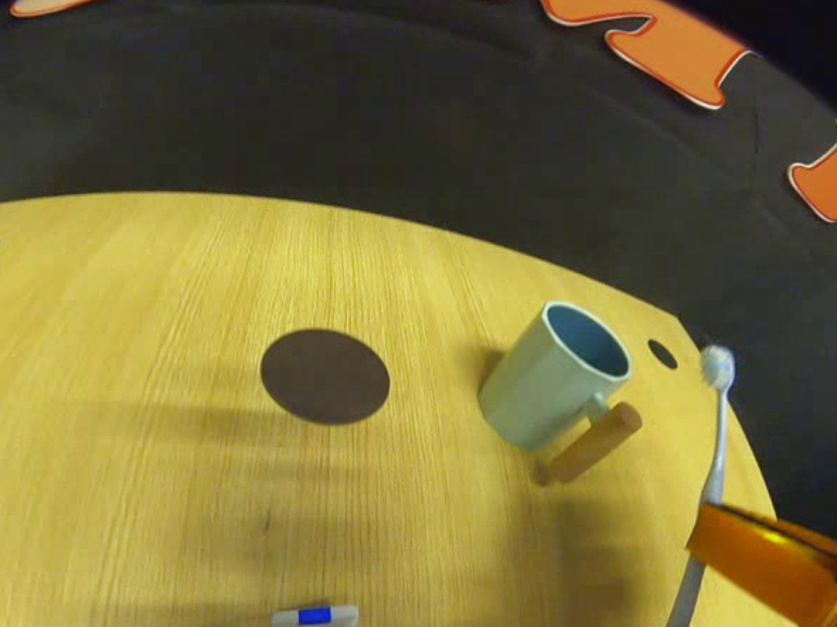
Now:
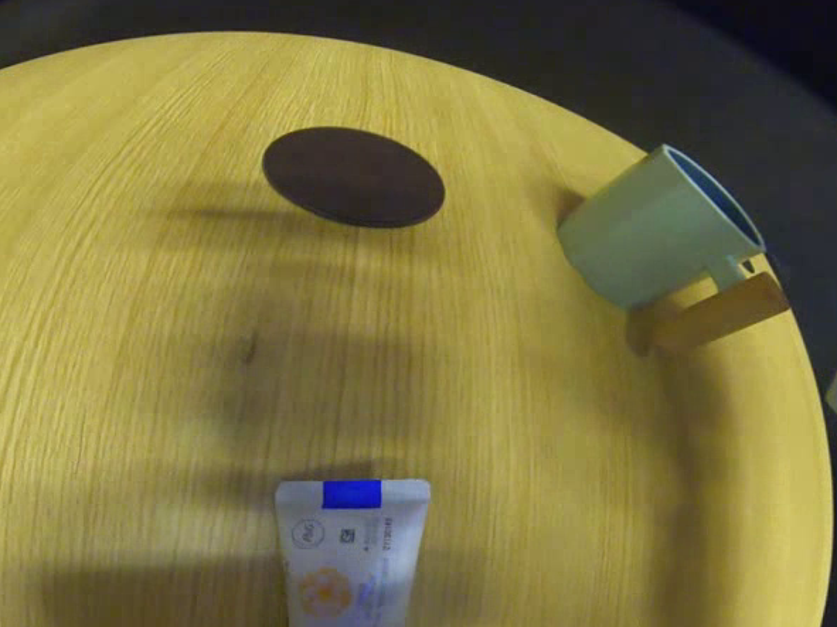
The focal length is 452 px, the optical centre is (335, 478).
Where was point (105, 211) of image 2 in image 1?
[163, 414]
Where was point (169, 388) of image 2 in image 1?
[221, 535]
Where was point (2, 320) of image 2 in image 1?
[102, 485]
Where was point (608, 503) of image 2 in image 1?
[527, 589]
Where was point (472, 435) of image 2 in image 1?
[413, 554]
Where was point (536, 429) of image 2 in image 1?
[460, 546]
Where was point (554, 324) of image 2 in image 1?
[469, 473]
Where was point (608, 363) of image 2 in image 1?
[516, 492]
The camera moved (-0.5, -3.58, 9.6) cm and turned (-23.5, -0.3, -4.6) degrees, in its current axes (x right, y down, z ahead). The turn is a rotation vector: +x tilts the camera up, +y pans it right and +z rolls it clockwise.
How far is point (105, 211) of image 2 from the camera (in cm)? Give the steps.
Match in image 1: (163, 414)
Lens distortion: too large to triangulate
Estimated depth ≈ 14.7 cm
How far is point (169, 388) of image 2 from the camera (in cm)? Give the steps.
Match in image 1: (221, 535)
Lens distortion: too large to triangulate
Estimated depth ≈ 14.6 cm
